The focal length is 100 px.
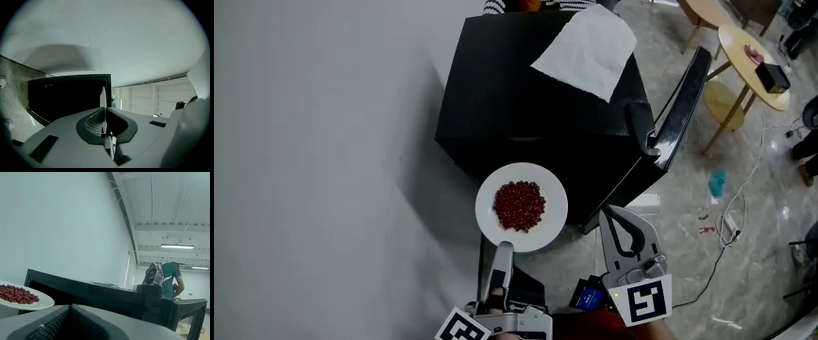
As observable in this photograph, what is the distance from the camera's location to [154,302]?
14.4cm

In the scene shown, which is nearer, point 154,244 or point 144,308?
point 144,308

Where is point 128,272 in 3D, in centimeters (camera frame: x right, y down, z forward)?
(98.5, 69.7, 451.0)

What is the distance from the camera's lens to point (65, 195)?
679mm

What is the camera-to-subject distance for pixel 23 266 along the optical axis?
15.95 inches

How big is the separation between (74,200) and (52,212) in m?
0.293

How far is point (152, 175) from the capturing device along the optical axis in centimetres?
165.7

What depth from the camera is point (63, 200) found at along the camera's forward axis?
0.655 meters

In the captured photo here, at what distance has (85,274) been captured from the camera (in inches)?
41.32

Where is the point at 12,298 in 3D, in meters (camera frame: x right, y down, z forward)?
(-0.147, 0.077, 0.120)

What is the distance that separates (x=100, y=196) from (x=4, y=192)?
122.8cm

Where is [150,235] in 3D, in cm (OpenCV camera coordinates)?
(173.6, -75.0, 393.9)

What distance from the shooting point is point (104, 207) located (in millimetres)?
1466

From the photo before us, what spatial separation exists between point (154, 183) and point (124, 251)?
1930 millimetres

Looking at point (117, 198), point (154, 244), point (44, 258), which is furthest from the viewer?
point (154, 244)

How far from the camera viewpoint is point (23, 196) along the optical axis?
0.362 m

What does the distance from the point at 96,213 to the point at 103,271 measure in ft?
2.700

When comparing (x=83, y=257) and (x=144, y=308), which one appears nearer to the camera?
(x=144, y=308)

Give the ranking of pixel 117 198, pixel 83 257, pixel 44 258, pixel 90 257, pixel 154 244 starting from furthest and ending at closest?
pixel 154 244
pixel 117 198
pixel 90 257
pixel 83 257
pixel 44 258

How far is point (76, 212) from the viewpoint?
0.825 meters

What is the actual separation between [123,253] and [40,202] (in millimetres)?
2724

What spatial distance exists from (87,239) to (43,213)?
562mm

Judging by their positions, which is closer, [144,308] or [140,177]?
[144,308]
